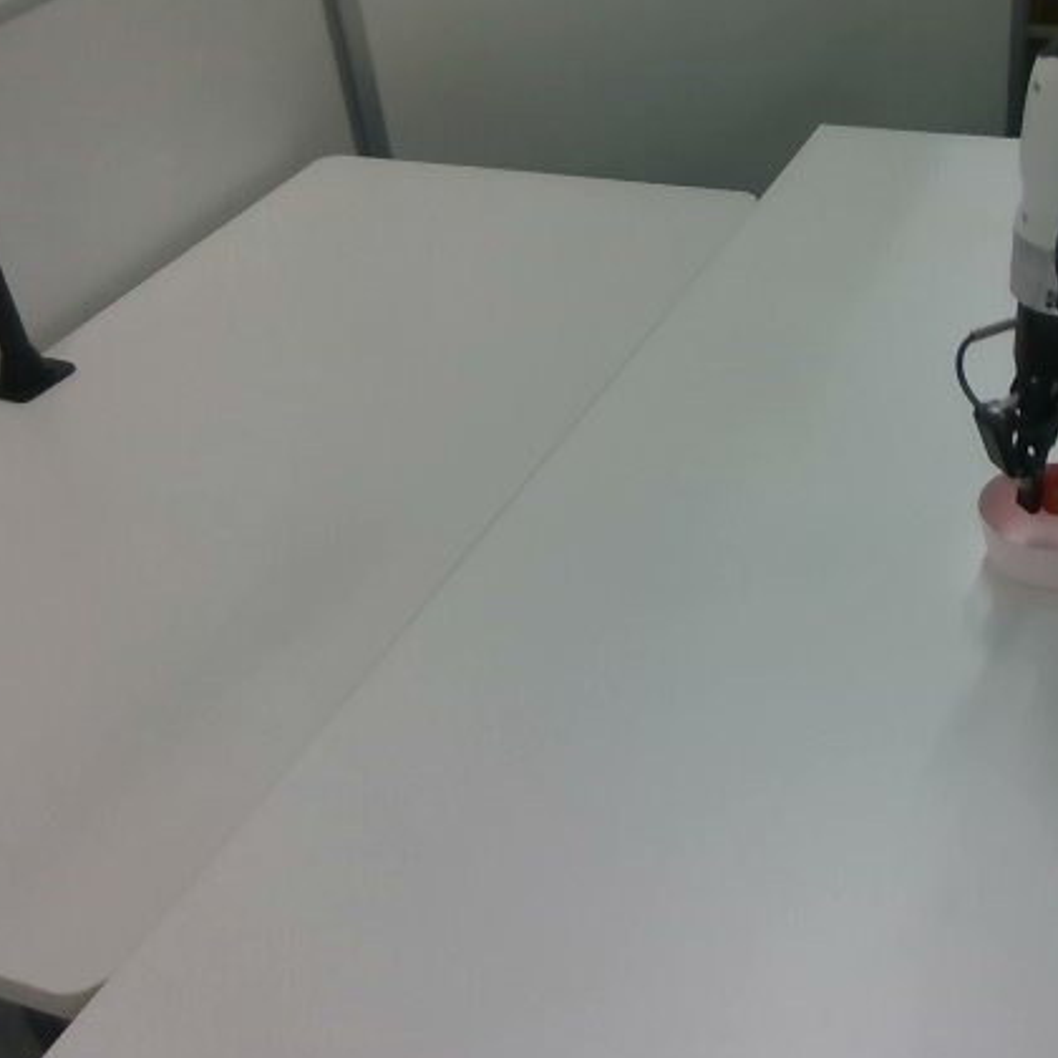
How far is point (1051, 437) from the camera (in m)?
1.102
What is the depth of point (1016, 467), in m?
1.110
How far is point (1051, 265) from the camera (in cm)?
100.5
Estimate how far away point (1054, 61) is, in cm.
94.1
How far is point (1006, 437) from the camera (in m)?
1.088
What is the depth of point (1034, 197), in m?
0.996
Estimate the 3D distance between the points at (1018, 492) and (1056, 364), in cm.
12.4
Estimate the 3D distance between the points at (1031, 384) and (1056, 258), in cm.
10.6
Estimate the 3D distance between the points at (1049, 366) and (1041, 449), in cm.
7.3
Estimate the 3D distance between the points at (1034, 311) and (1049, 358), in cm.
3.8
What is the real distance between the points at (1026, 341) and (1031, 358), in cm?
1.3
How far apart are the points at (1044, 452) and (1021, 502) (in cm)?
4.8
